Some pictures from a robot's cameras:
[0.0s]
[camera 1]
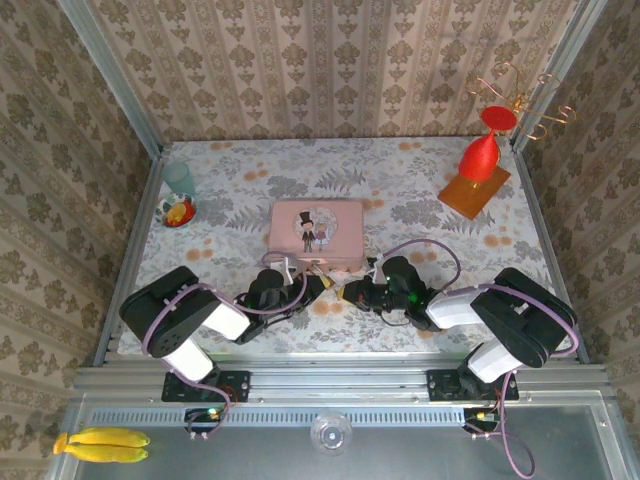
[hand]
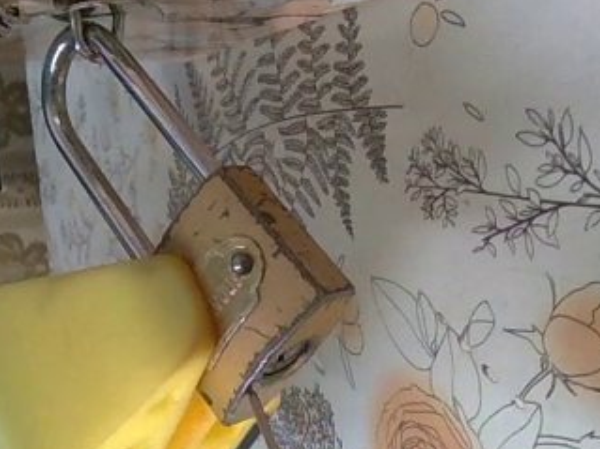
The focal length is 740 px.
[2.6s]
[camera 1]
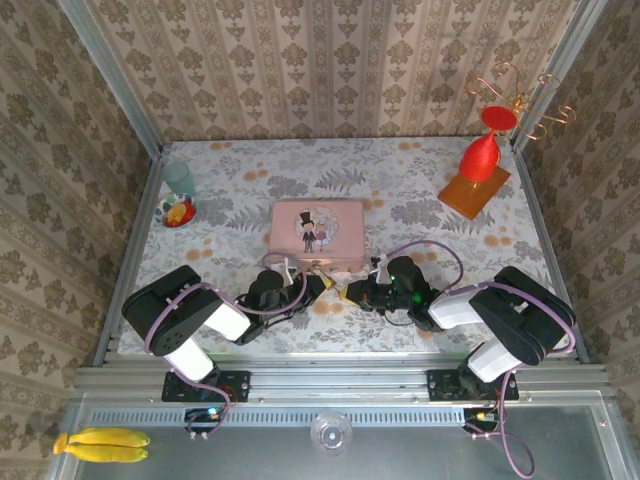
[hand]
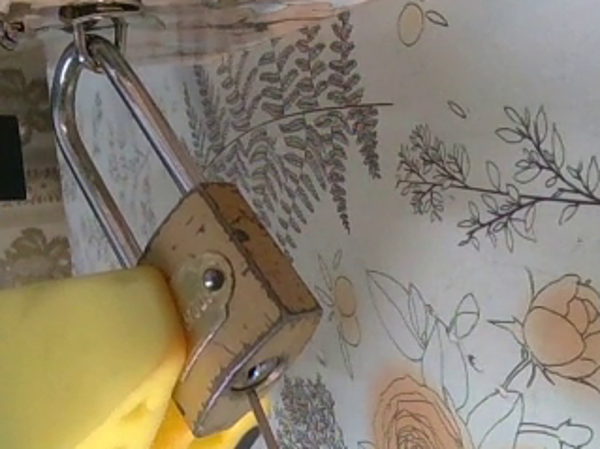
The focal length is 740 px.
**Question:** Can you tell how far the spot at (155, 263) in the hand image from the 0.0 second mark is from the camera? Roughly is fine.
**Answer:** 105 millimetres

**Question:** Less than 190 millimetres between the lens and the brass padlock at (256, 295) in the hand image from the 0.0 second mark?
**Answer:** yes

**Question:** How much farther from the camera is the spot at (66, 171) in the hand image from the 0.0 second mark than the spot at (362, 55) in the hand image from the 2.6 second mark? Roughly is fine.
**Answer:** 316 millimetres

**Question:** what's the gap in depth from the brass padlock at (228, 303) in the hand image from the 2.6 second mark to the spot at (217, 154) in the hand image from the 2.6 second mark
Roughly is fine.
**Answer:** 150 millimetres

